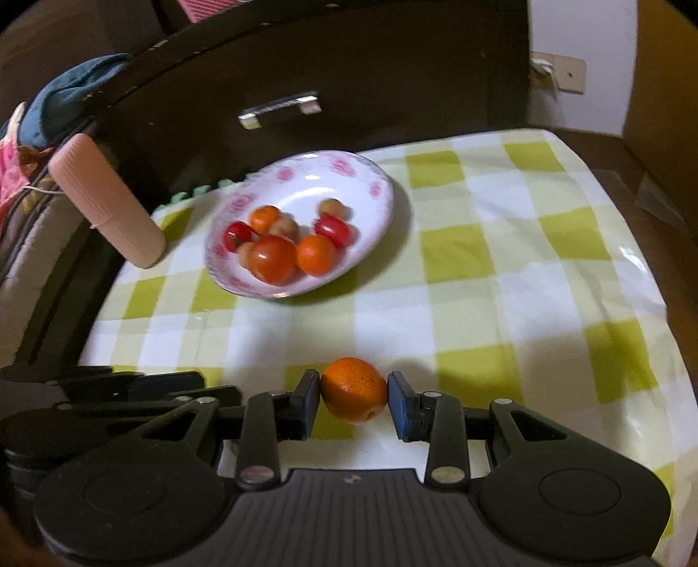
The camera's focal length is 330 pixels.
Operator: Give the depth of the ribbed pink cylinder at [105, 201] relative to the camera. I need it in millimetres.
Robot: Approx. 260 mm
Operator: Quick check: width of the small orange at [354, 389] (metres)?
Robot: Approx. 0.028 m
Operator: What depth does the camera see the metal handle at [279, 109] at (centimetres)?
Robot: Approx. 30.0 cm
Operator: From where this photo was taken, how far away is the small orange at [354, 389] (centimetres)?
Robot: Approx. 13.5 cm
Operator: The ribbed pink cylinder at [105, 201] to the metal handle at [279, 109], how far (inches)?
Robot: Approx. 8.4 in
